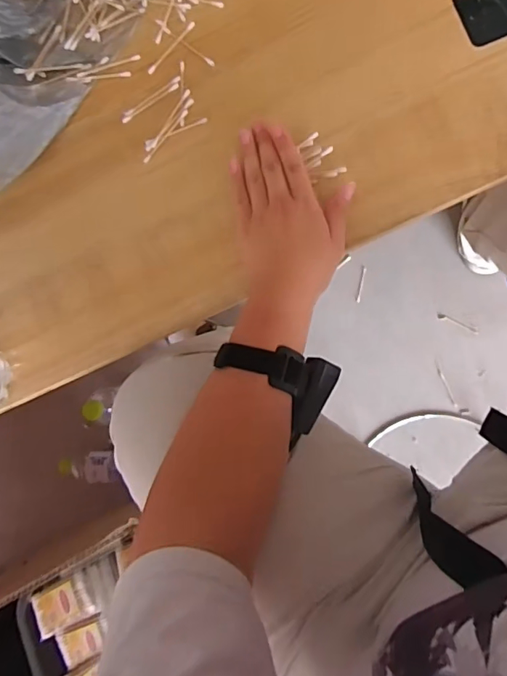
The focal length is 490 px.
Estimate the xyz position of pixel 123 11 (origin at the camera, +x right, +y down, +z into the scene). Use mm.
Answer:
(-139, -350, 502)

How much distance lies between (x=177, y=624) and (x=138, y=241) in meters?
0.348

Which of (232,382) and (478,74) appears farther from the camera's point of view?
(478,74)

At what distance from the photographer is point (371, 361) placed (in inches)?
38.97

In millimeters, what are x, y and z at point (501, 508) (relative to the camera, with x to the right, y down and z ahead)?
(205, 139, 415)

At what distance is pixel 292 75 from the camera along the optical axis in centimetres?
48.7

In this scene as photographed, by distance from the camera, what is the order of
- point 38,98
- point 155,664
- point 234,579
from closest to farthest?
point 155,664, point 234,579, point 38,98

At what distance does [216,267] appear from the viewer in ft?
1.701

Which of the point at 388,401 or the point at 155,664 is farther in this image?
the point at 388,401

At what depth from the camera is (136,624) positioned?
1.047ft

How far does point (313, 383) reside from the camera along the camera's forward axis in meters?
0.451

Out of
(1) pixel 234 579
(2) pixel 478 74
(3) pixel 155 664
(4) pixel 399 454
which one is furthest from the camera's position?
(4) pixel 399 454

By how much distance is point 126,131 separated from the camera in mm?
514

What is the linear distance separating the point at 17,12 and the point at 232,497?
1.754 ft

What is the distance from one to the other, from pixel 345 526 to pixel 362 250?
2.131ft

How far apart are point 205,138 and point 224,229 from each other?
0.318ft

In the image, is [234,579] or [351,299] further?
[351,299]

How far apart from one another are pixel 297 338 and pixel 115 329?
0.208 meters

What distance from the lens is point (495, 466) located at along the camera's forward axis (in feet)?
1.509

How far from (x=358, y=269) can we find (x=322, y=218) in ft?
1.769

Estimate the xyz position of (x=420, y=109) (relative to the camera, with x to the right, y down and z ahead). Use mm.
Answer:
(164, -225, 462)

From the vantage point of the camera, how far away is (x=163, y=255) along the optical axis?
0.515m

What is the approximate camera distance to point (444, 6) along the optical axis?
0.460 m
